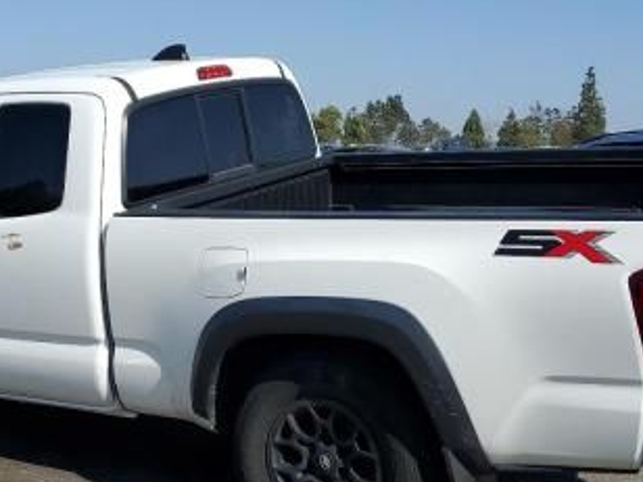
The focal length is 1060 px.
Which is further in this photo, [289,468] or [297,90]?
[297,90]

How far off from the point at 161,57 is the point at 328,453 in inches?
94.7

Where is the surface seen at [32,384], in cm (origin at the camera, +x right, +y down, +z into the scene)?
(-126, 63, 452)

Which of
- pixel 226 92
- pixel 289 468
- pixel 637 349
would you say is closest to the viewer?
pixel 637 349

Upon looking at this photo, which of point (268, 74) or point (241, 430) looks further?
point (268, 74)

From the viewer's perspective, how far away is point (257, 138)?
545cm

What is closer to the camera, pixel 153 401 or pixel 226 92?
pixel 153 401

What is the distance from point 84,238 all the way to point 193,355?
2.26ft

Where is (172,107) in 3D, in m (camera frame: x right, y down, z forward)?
(-0.68, -0.60, 4.80)

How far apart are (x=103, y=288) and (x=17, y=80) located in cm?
125

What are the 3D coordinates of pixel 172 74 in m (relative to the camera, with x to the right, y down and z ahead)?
(-0.69, -0.76, 4.87)

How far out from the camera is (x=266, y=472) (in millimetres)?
3971

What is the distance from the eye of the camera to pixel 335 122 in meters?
48.6

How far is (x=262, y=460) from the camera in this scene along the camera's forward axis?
3965mm

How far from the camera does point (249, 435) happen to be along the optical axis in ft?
13.0

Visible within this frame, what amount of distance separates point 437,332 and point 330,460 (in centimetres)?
71

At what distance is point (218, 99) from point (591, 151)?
1.86 metres

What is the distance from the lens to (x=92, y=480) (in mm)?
4840

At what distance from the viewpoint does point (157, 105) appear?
15.4 ft

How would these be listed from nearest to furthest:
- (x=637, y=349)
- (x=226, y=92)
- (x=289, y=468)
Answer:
(x=637, y=349), (x=289, y=468), (x=226, y=92)

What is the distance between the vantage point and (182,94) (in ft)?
16.0

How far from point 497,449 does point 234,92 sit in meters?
2.54

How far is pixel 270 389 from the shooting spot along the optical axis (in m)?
3.90
